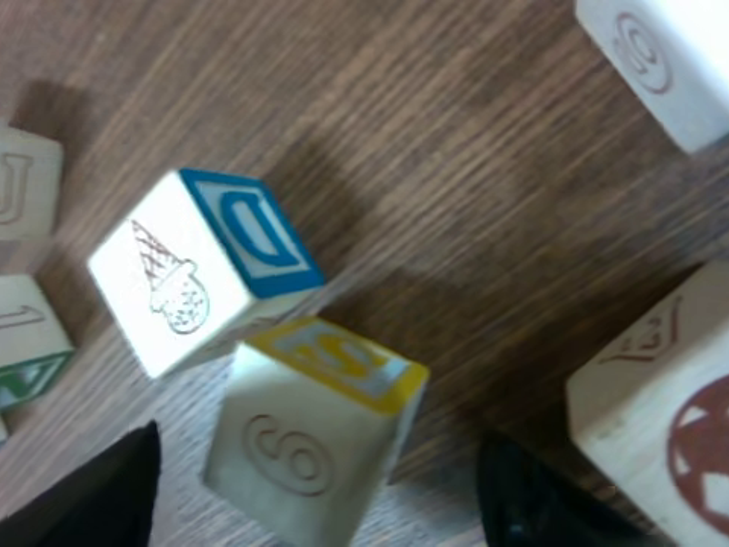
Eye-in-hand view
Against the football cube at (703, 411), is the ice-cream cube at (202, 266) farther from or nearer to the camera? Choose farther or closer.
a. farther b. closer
a.
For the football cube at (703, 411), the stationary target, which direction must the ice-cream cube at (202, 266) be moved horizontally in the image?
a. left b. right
b.
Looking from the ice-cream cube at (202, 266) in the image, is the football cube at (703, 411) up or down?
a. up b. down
b.
